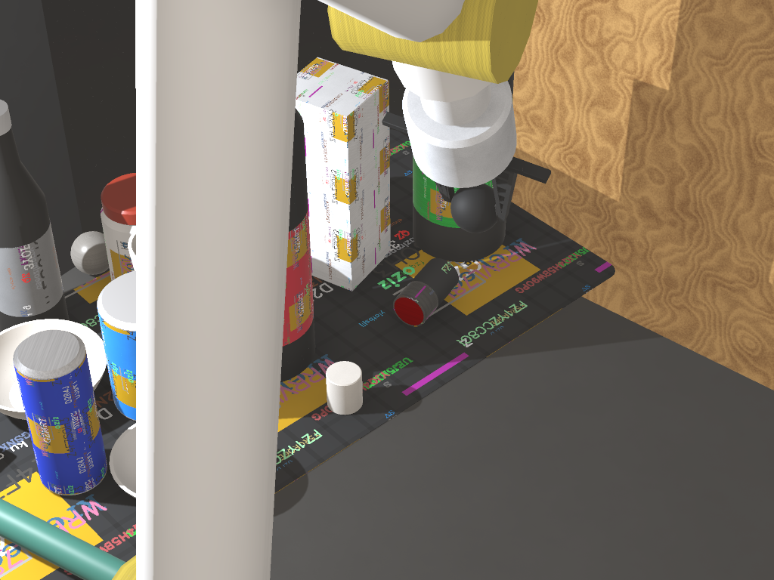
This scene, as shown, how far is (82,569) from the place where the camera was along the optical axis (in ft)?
3.590

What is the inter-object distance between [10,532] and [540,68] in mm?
784

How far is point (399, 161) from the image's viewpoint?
4.961 ft

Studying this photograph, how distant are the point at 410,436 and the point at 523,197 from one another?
0.575m

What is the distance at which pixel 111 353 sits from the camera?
119.3 centimetres

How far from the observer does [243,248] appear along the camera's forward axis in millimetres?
699

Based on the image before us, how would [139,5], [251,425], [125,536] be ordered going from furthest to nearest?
[125,536] > [251,425] > [139,5]

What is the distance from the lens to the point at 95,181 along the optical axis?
277.3cm

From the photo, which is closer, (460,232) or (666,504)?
(666,504)

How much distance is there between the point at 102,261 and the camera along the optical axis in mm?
1359

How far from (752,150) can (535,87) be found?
0.856 ft

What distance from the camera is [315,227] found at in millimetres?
1335

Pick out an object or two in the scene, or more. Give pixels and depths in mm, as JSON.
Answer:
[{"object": "battery", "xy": [425, 292], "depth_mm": 1310}, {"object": "ball", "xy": [90, 253], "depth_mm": 1353}]

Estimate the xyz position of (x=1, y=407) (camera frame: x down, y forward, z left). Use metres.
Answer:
(0.094, 1.199, 0.308)

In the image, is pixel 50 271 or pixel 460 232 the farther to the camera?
pixel 460 232

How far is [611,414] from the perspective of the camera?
1238 mm

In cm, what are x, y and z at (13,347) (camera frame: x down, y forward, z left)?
(4.9, 127.4, 31.7)

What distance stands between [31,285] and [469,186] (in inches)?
16.15
